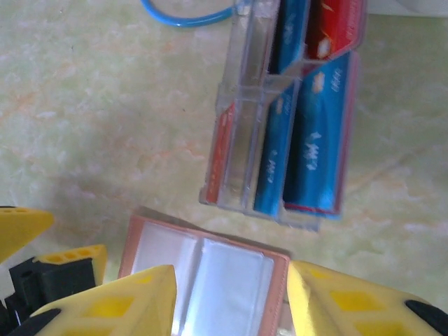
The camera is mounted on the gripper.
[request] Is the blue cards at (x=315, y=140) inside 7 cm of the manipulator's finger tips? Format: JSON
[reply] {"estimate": false}
